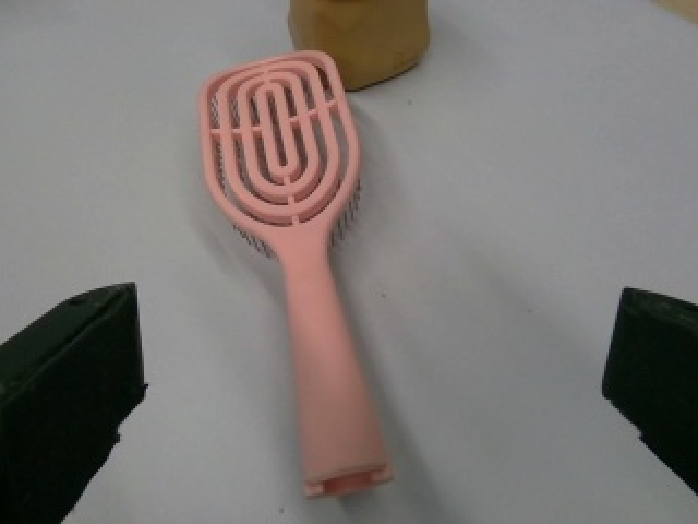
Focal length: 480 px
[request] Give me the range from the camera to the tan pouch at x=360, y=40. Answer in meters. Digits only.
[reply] 0.256
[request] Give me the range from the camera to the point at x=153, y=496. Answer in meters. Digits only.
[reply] 0.177
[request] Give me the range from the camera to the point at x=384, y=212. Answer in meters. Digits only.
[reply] 0.243
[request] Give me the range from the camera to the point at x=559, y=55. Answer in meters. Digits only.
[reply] 0.301
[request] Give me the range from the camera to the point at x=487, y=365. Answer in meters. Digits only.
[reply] 0.204
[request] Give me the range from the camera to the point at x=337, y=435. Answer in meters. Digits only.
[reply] 0.157
